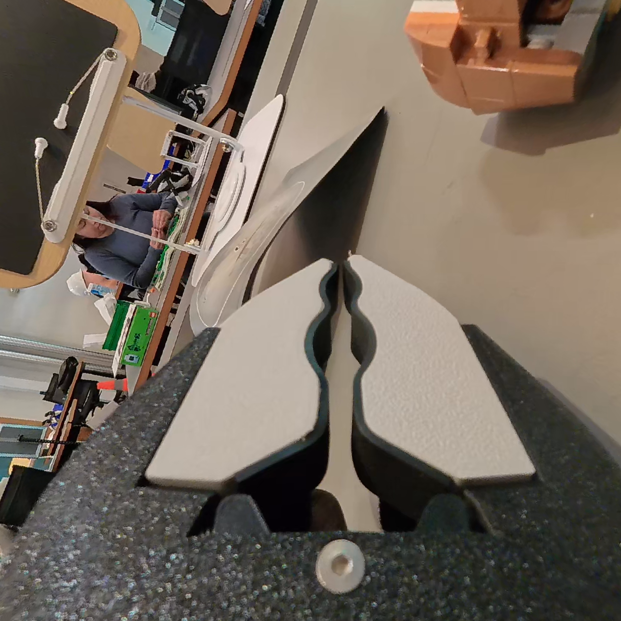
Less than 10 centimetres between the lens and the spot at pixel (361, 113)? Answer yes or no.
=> No
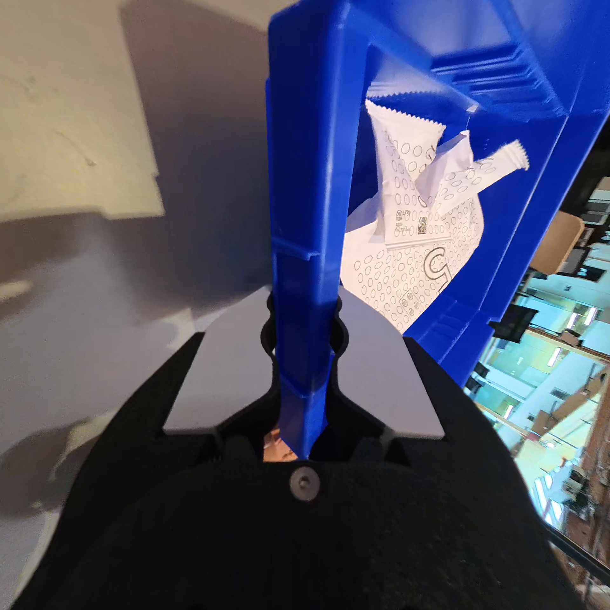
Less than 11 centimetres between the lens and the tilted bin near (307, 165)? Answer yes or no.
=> Yes
